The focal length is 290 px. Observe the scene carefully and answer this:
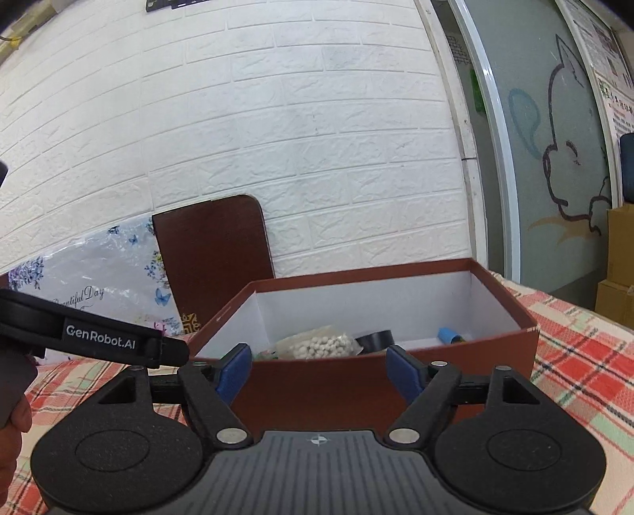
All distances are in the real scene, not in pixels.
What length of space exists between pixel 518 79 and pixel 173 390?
3.326 ft

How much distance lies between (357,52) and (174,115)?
0.413m

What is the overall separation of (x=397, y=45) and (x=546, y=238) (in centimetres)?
68.6

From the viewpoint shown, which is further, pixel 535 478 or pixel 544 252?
pixel 544 252

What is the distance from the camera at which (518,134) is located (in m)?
0.604

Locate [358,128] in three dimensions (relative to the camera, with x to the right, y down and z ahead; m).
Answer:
(0.075, -0.309, 0.549)

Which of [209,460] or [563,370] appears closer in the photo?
[209,460]

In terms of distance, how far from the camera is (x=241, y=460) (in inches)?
1.87

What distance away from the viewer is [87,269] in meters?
0.462

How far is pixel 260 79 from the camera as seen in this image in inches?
19.09

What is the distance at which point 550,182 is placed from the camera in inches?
26.11

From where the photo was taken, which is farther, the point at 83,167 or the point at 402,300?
the point at 83,167

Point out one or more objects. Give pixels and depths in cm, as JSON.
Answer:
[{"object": "black tape roll", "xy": [375, 341], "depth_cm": 30.1}]

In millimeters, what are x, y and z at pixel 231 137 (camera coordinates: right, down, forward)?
(-174, -270, 501)

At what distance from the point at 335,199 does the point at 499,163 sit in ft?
1.463

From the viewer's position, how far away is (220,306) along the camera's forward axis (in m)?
0.540

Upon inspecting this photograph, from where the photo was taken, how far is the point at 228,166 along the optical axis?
0.513 metres

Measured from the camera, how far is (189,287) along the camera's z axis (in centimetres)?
52.1
